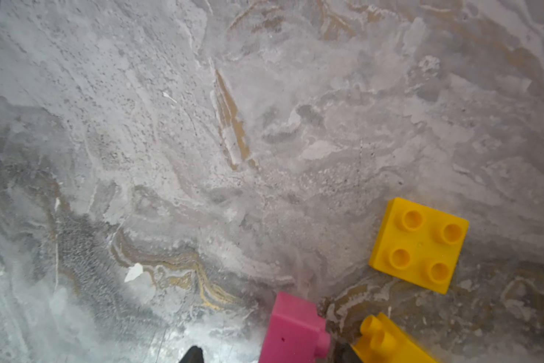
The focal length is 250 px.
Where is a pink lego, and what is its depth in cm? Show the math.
Position in the image: (296, 342)
Endpoints: (262, 345), (315, 360)
Apparent size = sqrt((315 - 262)^2 + (360 - 345)^2) = 55 px
Actual size ≈ 2.1 cm
Distance = focal length * actual size / apparent size = 250 * 2.1 / 55 = 9.5 cm
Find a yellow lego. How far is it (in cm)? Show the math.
Position in the image: (422, 234)
Endpoints: (406, 280), (430, 208)
Apparent size = sqrt((430 - 406)^2 + (280 - 208)^2) = 76 px
Actual size ≈ 3.1 cm
Distance = focal length * actual size / apparent size = 250 * 3.1 / 76 = 10.2 cm
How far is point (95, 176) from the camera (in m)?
0.143
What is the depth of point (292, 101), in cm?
12.8
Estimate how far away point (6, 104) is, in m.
0.154
